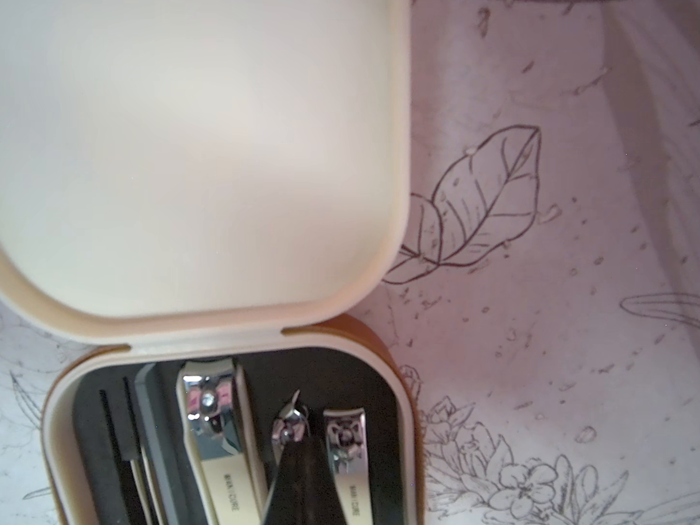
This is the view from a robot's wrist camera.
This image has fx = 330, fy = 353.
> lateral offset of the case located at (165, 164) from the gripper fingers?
30 millimeters to the left
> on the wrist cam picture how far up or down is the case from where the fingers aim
76 millimeters up
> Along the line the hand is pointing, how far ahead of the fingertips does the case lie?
10 millimeters
